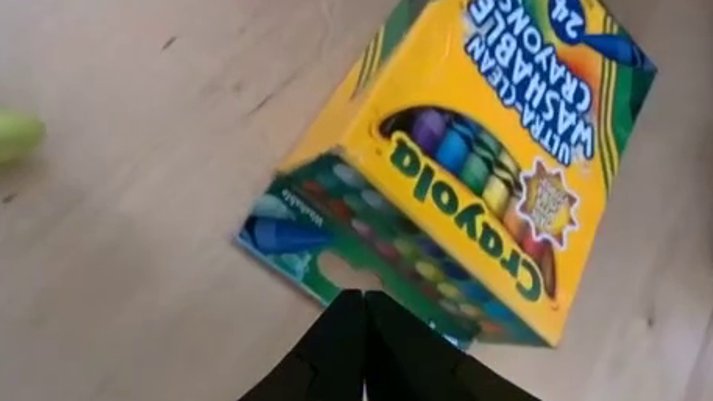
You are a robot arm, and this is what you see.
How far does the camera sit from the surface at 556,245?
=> 123 millimeters
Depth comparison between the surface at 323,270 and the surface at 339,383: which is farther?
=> The surface at 323,270
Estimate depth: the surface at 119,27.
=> 105 millimeters
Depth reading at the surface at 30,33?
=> 96 millimeters
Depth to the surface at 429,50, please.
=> 112 millimeters
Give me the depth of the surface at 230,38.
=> 119 millimeters
